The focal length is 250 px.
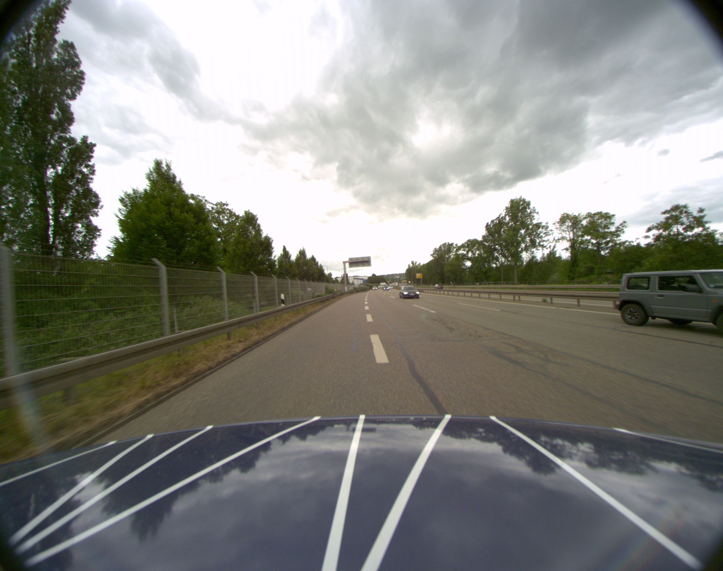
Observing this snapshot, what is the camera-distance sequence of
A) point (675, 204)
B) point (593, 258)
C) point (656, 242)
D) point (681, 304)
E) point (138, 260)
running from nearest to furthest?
point (681, 304)
point (138, 260)
point (675, 204)
point (656, 242)
point (593, 258)

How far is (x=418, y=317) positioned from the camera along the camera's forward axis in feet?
39.0

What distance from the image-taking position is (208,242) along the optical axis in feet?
33.0

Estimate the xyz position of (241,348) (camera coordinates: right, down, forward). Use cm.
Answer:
(-333, 164, 698)

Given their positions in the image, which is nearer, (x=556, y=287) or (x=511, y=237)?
(x=556, y=287)

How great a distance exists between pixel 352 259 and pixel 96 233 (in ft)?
121

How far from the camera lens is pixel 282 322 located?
11.5m

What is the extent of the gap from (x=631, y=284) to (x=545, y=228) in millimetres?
55019

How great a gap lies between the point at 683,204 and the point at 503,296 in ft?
82.7

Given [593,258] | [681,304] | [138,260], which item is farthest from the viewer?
[593,258]

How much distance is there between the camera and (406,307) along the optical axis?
1738 cm

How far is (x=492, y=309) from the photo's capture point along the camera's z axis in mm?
14466

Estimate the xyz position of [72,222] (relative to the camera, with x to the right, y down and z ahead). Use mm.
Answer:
(-22026, -5031, 19260)

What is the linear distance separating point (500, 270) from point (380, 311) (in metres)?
71.1

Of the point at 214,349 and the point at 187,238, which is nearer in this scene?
the point at 214,349

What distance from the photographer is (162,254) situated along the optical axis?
9239 mm

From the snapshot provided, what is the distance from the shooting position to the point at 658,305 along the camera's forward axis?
24.1 ft

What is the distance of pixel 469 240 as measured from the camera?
77.9 m

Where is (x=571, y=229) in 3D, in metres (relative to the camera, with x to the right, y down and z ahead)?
(34.57, -9.70, 41.98)

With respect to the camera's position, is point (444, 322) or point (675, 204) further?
point (675, 204)

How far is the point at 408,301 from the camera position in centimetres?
2223

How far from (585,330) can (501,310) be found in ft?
20.0

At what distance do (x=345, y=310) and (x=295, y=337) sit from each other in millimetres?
9015
